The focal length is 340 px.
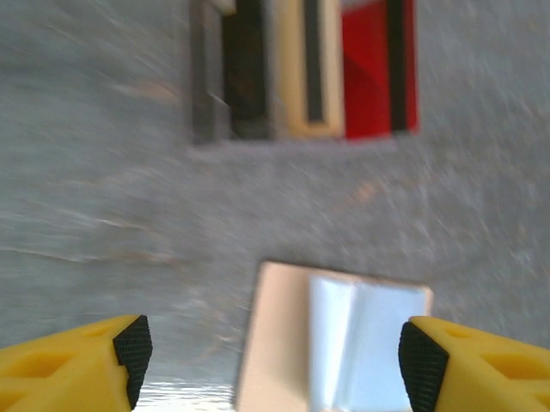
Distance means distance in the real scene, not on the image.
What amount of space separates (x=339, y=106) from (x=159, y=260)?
0.460 ft

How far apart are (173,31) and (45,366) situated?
201 millimetres

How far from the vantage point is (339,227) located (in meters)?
0.256

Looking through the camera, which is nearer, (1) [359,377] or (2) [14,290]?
(2) [14,290]

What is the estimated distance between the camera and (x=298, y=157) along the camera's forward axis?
9.56 inches

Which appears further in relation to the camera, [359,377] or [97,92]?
[359,377]

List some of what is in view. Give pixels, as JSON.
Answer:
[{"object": "clear stand", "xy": [204, 95]}]

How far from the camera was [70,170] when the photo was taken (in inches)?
7.43

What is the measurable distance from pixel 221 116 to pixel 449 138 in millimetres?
217

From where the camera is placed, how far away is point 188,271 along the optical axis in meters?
0.214

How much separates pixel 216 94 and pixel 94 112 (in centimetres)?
7.2

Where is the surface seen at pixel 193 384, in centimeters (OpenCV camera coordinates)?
(-4.9, 11.3, 21.5)

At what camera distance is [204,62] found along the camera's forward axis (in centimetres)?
19.6

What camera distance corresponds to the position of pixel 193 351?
215mm

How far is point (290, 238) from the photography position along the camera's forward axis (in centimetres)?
24.0

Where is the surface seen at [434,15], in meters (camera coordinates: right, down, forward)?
(0.143, -0.168, 0.294)

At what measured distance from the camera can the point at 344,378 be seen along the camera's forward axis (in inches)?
9.77

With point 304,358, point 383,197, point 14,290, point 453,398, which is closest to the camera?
point 453,398
